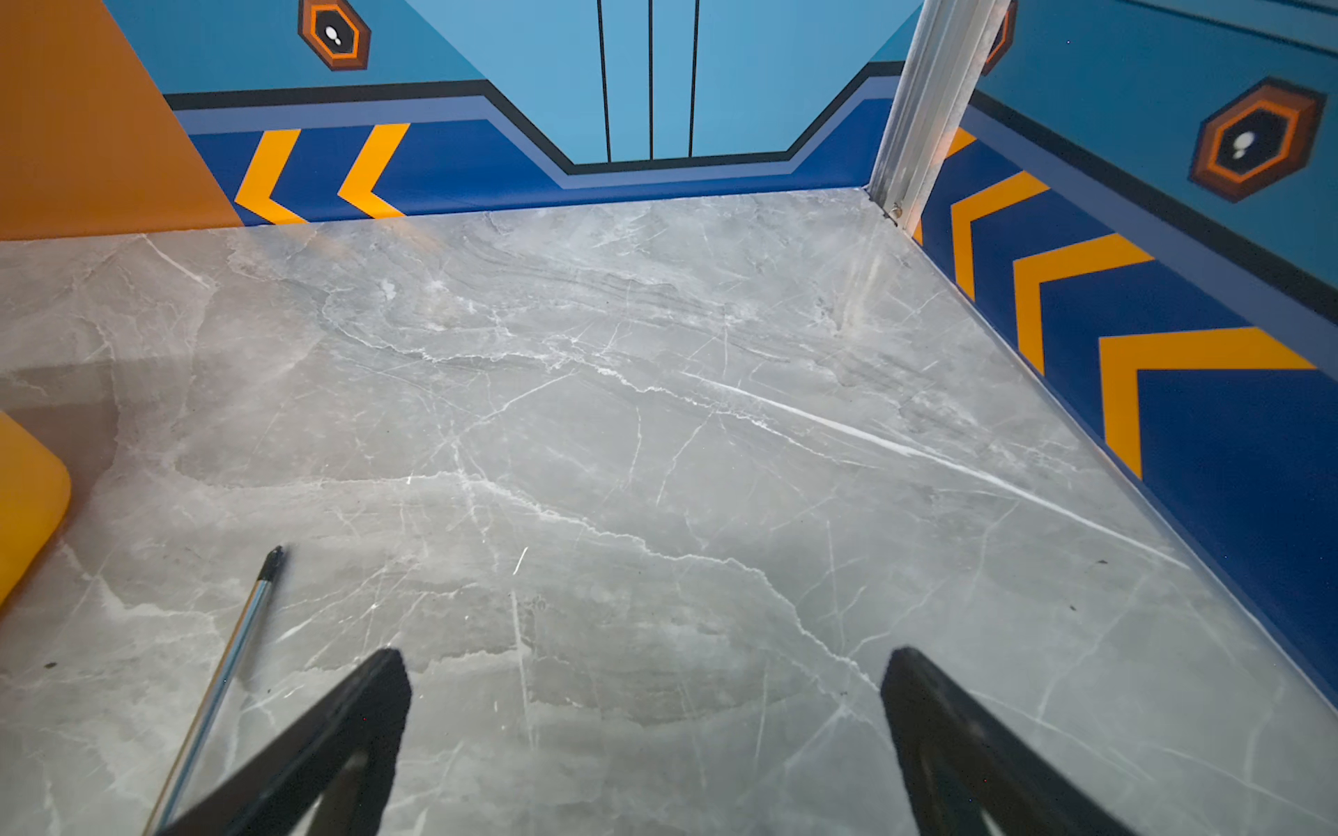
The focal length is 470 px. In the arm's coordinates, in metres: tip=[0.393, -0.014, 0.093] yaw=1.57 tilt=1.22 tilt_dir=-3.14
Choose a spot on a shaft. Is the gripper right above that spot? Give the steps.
Shaft: at (217, 680)
Where the gripper would land: (654, 754)
Gap right in the image ≈ -0.155 m
Gap up in the image ≈ 0.021 m
Image right, in the arm's axes = (cos(yaw), sin(yaw)) = (cos(1.57), sin(1.57)) = (0.001, 1.000)
Image up, in the arm's axes = (-sin(yaw), cos(yaw)) = (-1.000, 0.001)
Move = gap right × image right + gap up × image up = -0.155 × (0.001, 1.000) + 0.021 × (-1.000, 0.001) = (-0.021, -0.155) m
Goal = tip + move = (0.393, -0.014) + (-0.021, -0.155) = (0.372, -0.169) m
Length of the move = √((-0.021)² + (-0.155)²) = 0.156 m
Lined up (within 0.02 m)? 0.156 ≥ 0.02, so no
